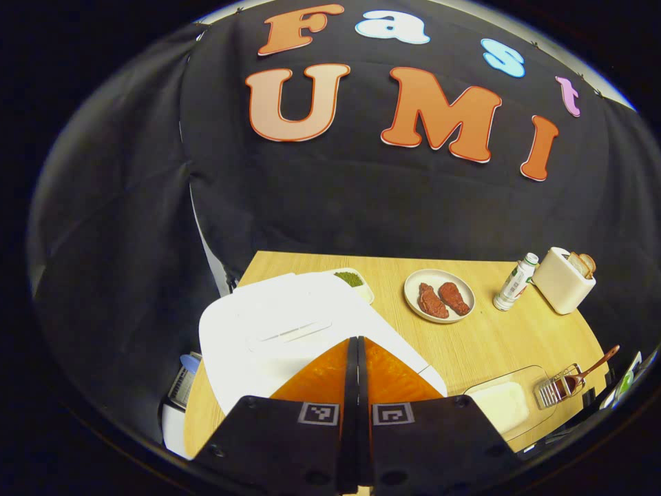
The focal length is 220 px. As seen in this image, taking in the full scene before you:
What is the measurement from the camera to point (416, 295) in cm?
50.9

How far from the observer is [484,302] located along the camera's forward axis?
45.6cm

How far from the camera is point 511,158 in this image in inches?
17.35

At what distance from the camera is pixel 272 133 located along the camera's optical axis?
547 mm

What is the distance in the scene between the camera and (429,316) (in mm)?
424

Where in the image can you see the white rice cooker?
(286, 331)

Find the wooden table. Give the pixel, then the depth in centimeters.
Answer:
(507, 338), 33.8 centimeters

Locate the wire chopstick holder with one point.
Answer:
(555, 391)

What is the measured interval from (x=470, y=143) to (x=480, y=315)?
522 mm

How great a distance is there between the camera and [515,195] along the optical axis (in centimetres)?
50.6

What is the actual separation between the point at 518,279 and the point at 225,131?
99.5 cm

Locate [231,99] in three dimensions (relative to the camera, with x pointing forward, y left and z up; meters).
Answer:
(0.490, 0.335, 0.525)

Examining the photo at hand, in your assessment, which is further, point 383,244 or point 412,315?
point 383,244

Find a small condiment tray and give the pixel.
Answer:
[351,279]

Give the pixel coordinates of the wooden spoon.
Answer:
[593, 365]

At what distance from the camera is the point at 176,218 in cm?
66.2

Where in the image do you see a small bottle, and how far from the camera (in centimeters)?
[516,282], 41.2 centimeters

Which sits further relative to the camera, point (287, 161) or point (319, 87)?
point (287, 161)

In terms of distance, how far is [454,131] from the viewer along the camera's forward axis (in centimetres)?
44.2

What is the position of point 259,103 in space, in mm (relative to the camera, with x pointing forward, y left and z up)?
(485, 223, 469)

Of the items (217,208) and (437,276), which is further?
(217,208)

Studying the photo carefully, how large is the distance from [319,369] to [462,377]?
0.360 metres

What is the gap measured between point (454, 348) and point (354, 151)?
0.593m
